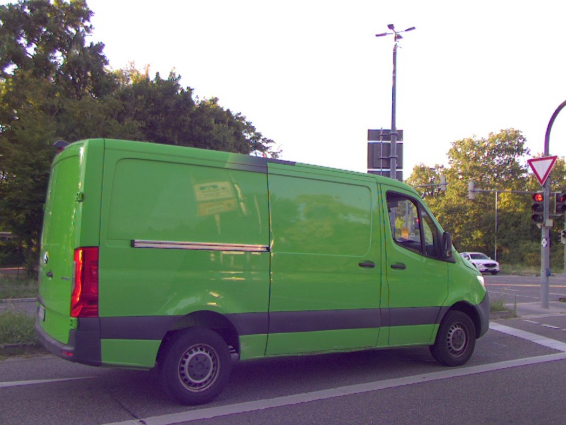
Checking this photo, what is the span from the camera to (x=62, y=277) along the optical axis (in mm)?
4368

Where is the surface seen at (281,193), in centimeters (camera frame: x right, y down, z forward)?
(-2, -19, 551)

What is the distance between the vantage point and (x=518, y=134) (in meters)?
81.3

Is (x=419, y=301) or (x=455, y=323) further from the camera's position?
(x=455, y=323)

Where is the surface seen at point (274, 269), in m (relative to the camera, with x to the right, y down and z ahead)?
(-0.09, 0.55, 5.36)

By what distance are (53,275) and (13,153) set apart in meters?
20.4

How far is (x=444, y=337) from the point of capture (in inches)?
268

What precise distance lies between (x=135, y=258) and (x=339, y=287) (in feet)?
7.54

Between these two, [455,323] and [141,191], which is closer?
[141,191]

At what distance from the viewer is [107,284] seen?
4.41 m

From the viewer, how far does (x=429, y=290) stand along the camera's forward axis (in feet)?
21.7

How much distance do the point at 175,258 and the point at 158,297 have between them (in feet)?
1.21

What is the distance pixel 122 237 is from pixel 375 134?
29993mm

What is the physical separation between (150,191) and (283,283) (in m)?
1.61

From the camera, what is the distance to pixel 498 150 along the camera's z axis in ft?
270

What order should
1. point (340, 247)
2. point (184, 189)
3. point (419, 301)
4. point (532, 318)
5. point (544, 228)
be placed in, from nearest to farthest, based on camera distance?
point (184, 189) → point (340, 247) → point (419, 301) → point (532, 318) → point (544, 228)

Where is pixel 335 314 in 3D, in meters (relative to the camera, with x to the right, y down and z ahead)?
(0.56, 1.07, 5.80)

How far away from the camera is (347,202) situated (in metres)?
6.02

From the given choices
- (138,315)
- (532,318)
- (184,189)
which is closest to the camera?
(138,315)

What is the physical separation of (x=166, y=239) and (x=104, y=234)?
557 millimetres

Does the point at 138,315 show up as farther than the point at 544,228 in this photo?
No

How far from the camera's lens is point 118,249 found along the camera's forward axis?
14.7 ft

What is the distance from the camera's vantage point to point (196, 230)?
16.2 feet
